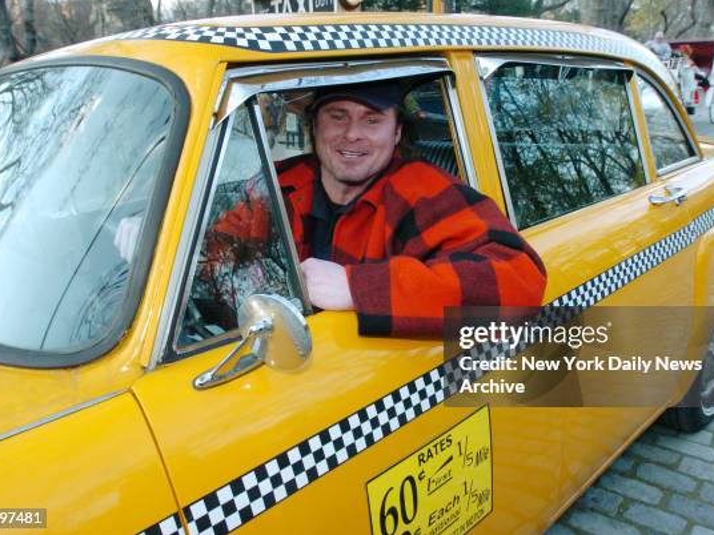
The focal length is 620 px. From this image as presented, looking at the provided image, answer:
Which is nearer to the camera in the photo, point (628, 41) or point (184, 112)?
point (184, 112)

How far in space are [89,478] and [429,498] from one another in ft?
2.68

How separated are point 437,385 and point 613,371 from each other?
0.96 m

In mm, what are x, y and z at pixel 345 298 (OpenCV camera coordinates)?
(-27, 75, 1481)

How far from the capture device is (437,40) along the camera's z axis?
71.1 inches

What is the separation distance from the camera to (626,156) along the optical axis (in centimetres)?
266

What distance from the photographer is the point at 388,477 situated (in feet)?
4.62

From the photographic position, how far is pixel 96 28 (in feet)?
78.3

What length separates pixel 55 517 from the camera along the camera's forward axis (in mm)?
972

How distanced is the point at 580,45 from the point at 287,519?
2.06 m

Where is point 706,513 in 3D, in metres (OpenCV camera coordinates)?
(1.46, 1.03, 2.55)

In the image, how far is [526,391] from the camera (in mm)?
1802

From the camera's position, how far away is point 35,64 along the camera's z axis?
1.71 meters

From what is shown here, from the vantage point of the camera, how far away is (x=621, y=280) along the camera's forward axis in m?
2.16

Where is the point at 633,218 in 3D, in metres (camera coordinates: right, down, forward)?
(1.05, -0.19, 2.33)

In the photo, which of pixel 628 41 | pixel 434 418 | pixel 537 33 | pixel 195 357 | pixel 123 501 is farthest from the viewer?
pixel 628 41

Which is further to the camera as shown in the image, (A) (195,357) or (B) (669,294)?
(B) (669,294)

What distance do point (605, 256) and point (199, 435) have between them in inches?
60.5

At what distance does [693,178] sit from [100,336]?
2661 millimetres

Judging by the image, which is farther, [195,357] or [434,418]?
[434,418]

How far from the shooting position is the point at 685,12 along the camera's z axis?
145 feet

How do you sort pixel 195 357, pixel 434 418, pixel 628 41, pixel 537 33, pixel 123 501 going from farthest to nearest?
pixel 628 41 → pixel 537 33 → pixel 434 418 → pixel 195 357 → pixel 123 501

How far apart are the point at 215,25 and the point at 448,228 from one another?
2.54 feet
